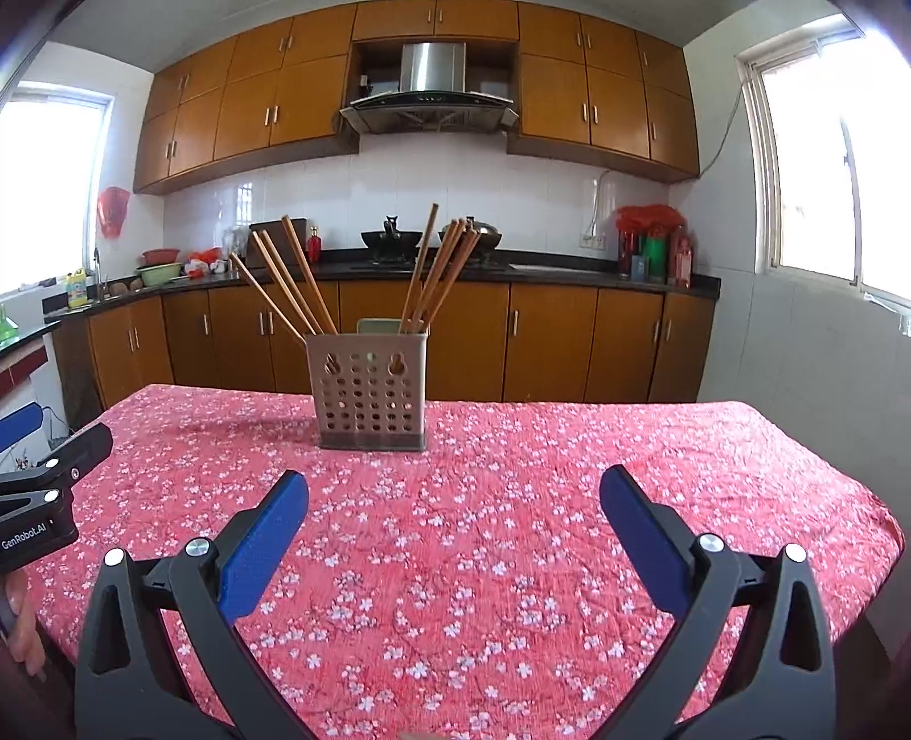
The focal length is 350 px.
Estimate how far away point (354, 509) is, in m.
0.306
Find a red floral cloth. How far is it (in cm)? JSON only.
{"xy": [460, 589], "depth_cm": 22.9}
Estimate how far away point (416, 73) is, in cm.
138.4
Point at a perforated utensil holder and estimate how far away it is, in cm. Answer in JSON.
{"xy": [365, 378], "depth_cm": 37.9}
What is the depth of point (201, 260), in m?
1.864
